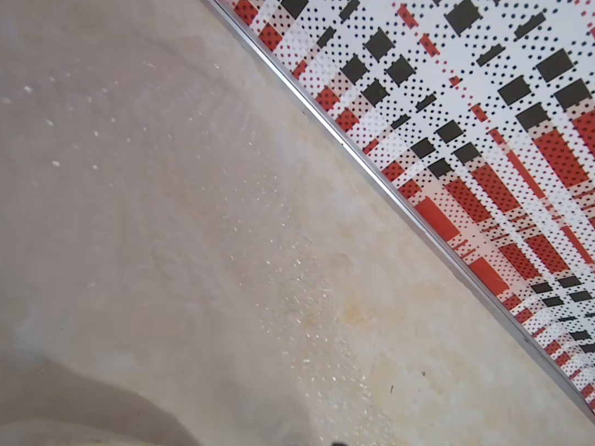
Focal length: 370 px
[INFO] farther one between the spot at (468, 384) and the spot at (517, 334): the spot at (517, 334)
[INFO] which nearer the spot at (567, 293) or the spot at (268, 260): the spot at (268, 260)
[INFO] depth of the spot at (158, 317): 21.7 cm
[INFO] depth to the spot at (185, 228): 24.9 cm
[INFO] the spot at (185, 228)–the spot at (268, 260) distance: 6.3 cm
